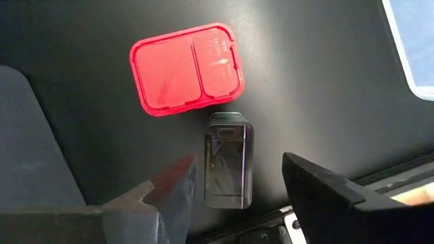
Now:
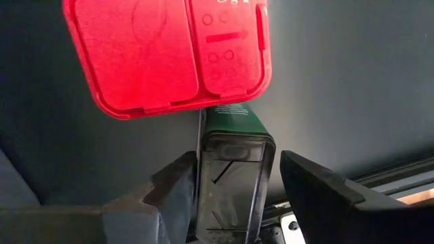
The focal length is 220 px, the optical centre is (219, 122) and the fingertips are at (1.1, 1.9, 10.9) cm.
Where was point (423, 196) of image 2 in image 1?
[421, 195]
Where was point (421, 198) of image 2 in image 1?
[419, 197]
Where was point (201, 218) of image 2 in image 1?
[208, 185]
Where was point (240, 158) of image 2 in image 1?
[230, 138]
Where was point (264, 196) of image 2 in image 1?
[251, 170]
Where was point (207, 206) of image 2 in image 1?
[211, 175]
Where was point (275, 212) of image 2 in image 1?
[280, 214]
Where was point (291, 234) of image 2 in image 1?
[295, 232]
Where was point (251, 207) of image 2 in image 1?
[242, 175]
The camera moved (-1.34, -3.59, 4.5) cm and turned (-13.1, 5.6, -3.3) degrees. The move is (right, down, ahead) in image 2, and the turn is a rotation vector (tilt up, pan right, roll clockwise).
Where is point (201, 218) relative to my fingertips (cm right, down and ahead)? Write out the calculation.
Same point in image 1: (208, 185)
Lens distortion: small
Without the rotation = (208, 185) rotated by (13.1, -5.6, 3.3) degrees = (185, 132)
Shift in y = 132 − 218 = -86 px
Pixels from centre = 132 − 122 = 10 px
Depth = (focal length × move down − pixels from centre × move ahead) ÷ shift = (220 × (-3.59) − 10 × 4.5) ÷ (-86) = (-789.8 − 45) ÷ (-86) = -834.8 ÷ (-86) = 9.7 cm
Right of the camera = (x − centre x) × depth ÷ focal length = (201 − 219) × 9.7 ÷ 220 = -0.8 cm
Down from the camera = (y − centre y) × depth ÷ focal length = (218 − 122) × 9.7 ÷ 220 = 4.2 cm
Offset = (right, down, depth) − fingertips = (-0.8, 4.2, 9.7) − (1.1, 1.9, 10.9) = (-1.9, 2.3, -1.2) cm
Is that point where the fingertips would close? no
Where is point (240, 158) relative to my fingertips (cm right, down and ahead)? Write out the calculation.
Same point in image 1: (230, 138)
Lens distortion: small
Without the rotation = (230, 138) rotated by (13.1, -5.6, 3.3) degrees = (209, 87)
Shift in y = 87 − 158 = -71 px
Pixels from centre = 87 − 122 = -35 px
Depth = (focal length × move down − pixels from centre × move ahead) ÷ shift = (220 × (-3.59) − (-35) × 4.5) ÷ (-71) = (-789.8 − (-157.5)) ÷ (-71) = -632.3 ÷ (-71) = 8.9 cm
Right of the camera = (x − centre x) × depth ÷ focal length = (240 − 219) × 8.9 ÷ 220 = 0.8 cm
Down from the camera = (y − centre y) × depth ÷ focal length = (158 − 122) × 8.9 ÷ 220 = 1.5 cm
Offset = (right, down, depth) − fingertips = (0.8, 1.5, 8.9) − (1.1, 1.9, 10.9) = (-0.3, -0.4, -2.0) cm
Is that point where the fingertips would close? maybe
